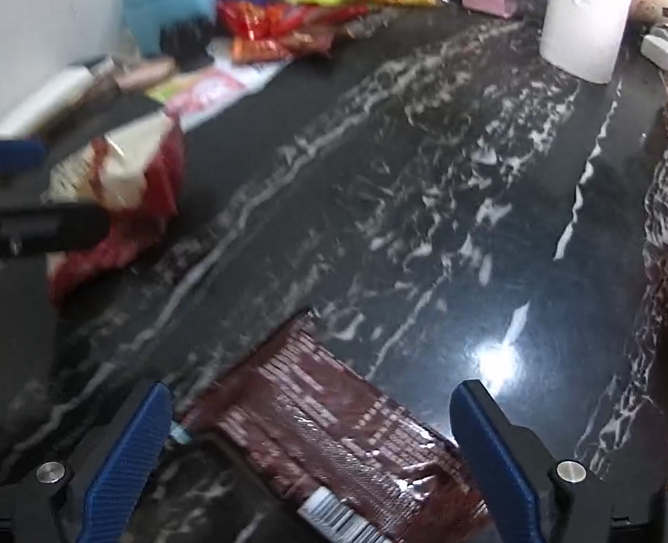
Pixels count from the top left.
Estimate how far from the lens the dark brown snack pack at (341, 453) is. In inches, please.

5 inches.

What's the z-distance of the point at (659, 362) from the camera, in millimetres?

148 millimetres.

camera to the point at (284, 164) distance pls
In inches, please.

9 inches.

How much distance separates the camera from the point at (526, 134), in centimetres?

25 centimetres.

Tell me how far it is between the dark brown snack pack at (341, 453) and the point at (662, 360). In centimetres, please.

15 centimetres.

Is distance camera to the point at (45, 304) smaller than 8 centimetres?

No.

